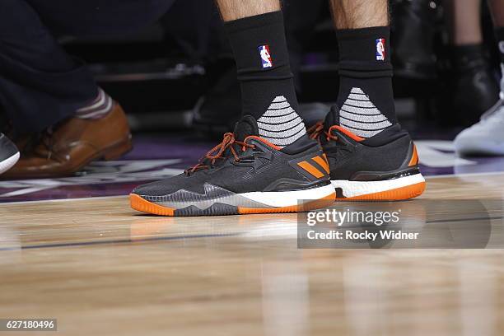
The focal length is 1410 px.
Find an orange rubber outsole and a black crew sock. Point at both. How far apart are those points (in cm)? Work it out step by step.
Orange rubber outsole: pixel (241, 211), depth ≈ 208.4 cm
Black crew sock: pixel (266, 76), depth ≈ 209.1 cm
Difference in the image plane ≈ 20.3 cm
Depth difference = 209.1 - 208.4 = 0.7 cm
Total distance = √(difference in the image plane² + depth difference²) = √(20.3² + 0.7²) = 20.3 cm
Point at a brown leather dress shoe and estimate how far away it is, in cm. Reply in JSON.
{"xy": [76, 146], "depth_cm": 274.0}
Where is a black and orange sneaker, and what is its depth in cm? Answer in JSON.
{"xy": [244, 179], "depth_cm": 208.9}
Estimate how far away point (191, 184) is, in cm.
208.8
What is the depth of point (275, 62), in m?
2.089
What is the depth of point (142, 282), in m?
1.617
